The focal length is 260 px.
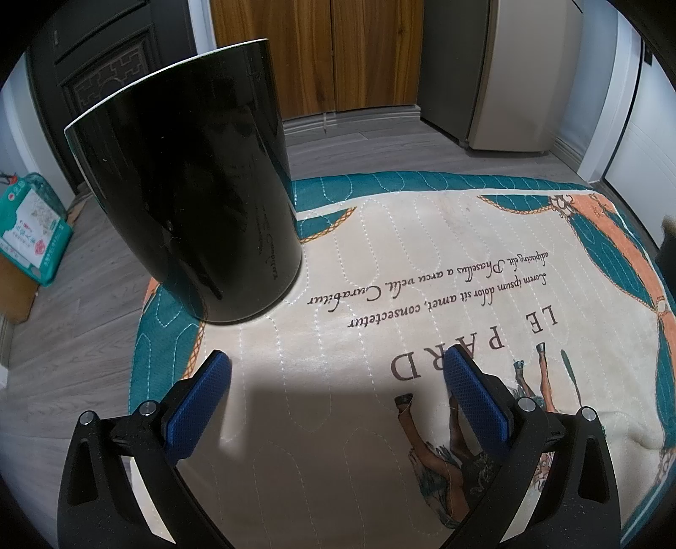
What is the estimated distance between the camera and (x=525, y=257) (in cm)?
16.2

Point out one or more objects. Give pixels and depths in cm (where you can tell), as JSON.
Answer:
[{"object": "mat", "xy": [380, 338], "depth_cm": 13.4}, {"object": "black mug", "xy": [190, 203]}]

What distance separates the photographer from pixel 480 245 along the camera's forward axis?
0.561 feet

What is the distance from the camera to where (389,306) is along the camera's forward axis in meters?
0.14

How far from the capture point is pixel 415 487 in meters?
0.09

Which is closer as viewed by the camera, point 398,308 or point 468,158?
point 398,308

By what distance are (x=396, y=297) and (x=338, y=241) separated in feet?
0.18

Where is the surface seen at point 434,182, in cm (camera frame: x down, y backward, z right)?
(-8.8, -21.4, 8.7)

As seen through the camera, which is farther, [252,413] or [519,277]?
[519,277]

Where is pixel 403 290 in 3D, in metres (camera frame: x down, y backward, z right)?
(0.007, -0.151, 0.039)

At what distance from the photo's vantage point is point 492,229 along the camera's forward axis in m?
0.18

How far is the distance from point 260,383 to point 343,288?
72mm

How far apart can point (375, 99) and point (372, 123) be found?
94 millimetres

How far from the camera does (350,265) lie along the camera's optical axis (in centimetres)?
16.3

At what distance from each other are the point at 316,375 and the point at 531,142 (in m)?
1.18

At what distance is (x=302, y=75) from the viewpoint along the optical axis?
1.932ft

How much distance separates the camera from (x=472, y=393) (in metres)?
0.08

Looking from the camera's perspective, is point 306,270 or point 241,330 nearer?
point 241,330
